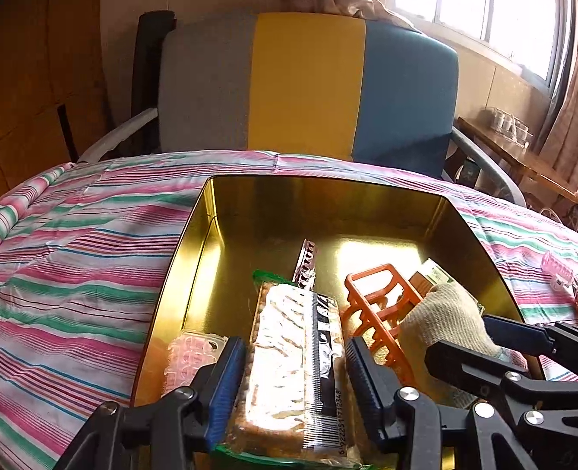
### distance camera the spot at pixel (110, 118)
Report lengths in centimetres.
113.7

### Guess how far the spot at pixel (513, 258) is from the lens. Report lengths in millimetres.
285

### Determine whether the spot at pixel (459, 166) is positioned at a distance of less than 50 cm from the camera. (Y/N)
N

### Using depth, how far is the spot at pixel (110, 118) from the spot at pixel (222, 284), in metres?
1.491

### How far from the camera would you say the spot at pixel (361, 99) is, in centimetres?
81.4

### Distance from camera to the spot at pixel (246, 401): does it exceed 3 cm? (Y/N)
Y

